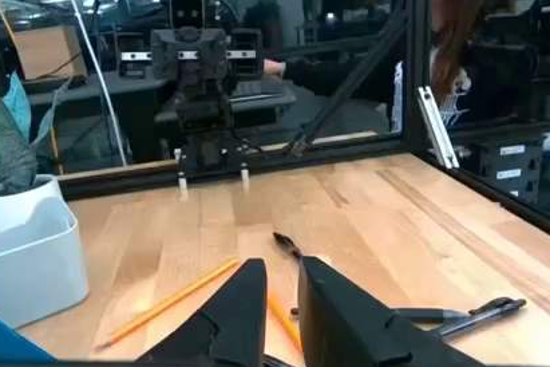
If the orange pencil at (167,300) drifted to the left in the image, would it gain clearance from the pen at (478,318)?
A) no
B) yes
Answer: B
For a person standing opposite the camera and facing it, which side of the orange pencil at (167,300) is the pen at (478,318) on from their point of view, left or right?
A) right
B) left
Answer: B
